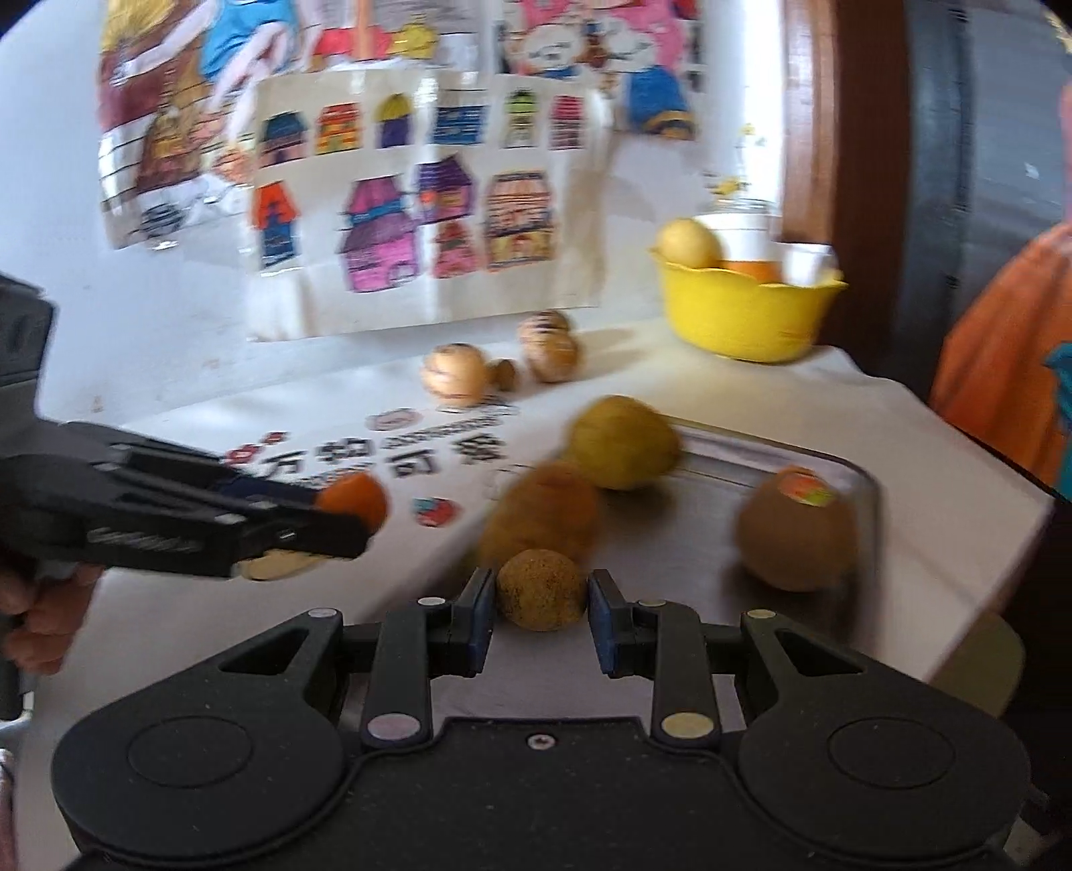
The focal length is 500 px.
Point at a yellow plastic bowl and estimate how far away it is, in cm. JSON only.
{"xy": [735, 315], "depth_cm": 42.9}
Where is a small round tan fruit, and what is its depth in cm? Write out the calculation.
Location: (541, 591)
Endpoints: (541, 550), (541, 631)
Size in pixels = 631 - 550 = 81 px
Real size ≈ 2.3 cm
Distance from the camera = focal length × real size / size in pixels = 500 × 2.3 / 81 = 14.2 cm
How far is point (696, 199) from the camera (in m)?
0.53
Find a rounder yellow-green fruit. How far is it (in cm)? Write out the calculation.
Location: (623, 445)
Endpoints: (589, 408), (654, 480)
Size in pixels = √((654 - 589)² + (480 - 408)²) = 97 px
Real size ≈ 5.5 cm
Distance from the camera = focal length × real size / size in pixels = 500 × 5.5 / 97 = 28.4 cm
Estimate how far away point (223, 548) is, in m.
0.13
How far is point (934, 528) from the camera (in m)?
0.25
